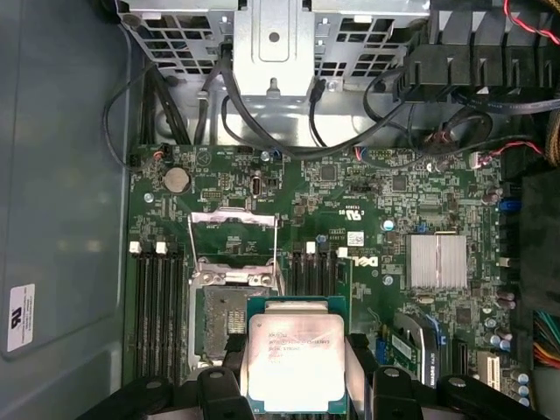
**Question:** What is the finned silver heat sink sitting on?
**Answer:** The finned silver heat sink is on the green motherboard.

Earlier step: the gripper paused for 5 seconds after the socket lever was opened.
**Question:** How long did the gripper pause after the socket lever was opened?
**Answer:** The gripper paused for 5 seconds.

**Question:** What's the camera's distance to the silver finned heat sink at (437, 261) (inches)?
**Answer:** about 10.6 inches

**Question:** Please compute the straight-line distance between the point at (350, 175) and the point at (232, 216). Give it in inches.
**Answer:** about 4.0 inches

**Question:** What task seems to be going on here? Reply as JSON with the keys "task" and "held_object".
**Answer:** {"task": "installing or removing a processor at the motherboard socket", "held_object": "processor"}

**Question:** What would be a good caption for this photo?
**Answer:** A black gripper holds a processor above a green motherboard inside an open computer case.

